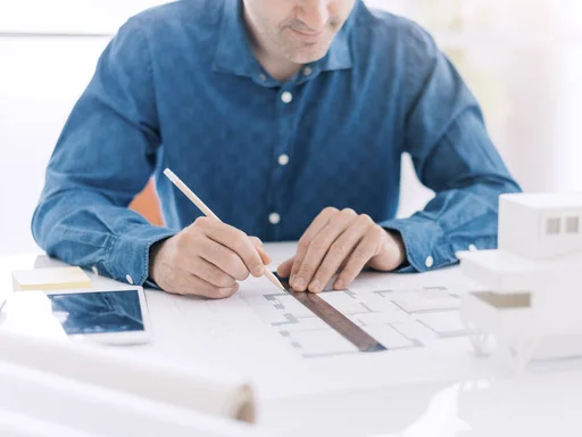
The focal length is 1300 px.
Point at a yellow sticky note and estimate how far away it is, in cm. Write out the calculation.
Location: (50, 279)
Opposite edges: (14, 279), (89, 278)
Apparent size = sqrt((89 - 14)^2 + (279 - 278)^2) = 75 px
Actual size: about 8.1 cm
Distance from the camera = focal length * actual size / apparent size = 1300 * 8.1 / 75 = 140.4 cm
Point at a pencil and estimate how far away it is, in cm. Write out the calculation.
Location: (209, 214)
Opposite edges: (165, 170), (283, 289)
Apparent size = sqrt((283 - 165)^2 + (289 - 170)^2) = 168 px
Actual size: about 17.5 cm
Distance from the camera = focal length * actual size / apparent size = 1300 * 17.5 / 168 = 135.4 cm
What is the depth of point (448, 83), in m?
1.72
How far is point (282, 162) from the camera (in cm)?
171.8
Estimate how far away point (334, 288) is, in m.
1.38
